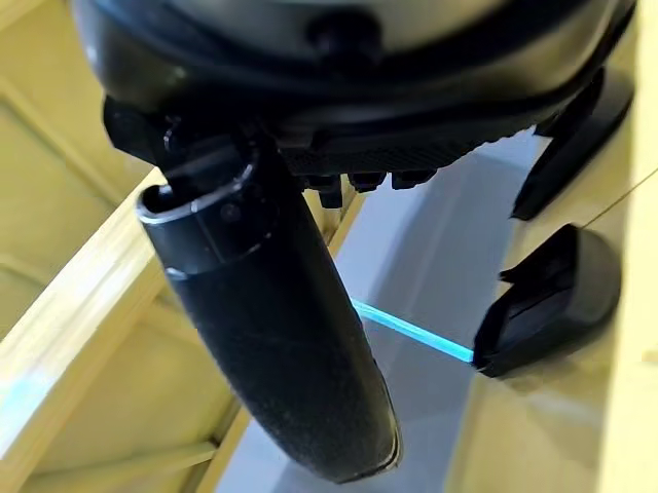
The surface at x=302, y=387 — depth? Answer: About 2.7 in.
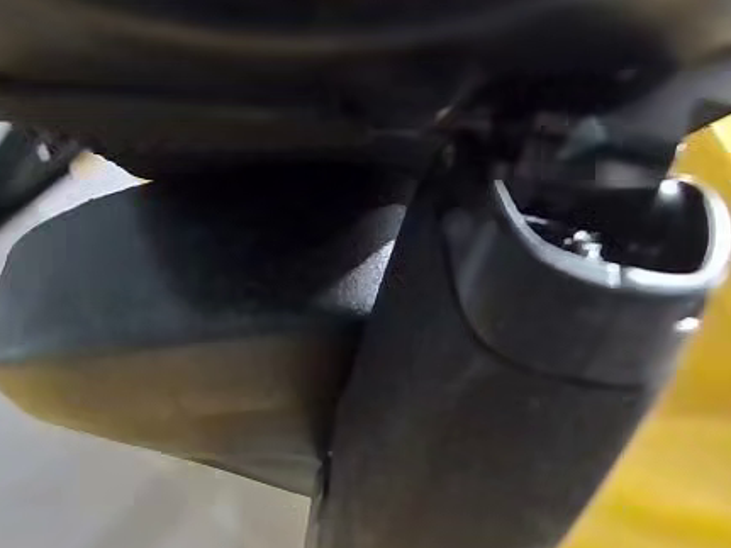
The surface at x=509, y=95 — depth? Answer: About 2.1 in.
